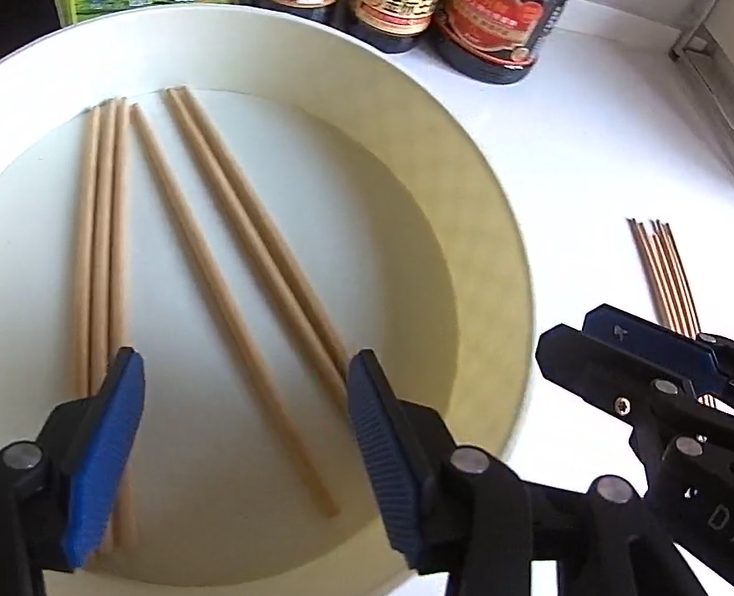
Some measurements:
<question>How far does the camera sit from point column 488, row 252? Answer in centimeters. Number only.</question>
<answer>24.0</answer>
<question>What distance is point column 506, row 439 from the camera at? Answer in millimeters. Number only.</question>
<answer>184</answer>
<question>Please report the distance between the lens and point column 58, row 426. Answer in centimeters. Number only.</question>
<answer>8.0</answer>
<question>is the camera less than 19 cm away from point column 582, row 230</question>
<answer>nope</answer>
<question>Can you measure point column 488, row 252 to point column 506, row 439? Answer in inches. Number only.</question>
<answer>3.6</answer>
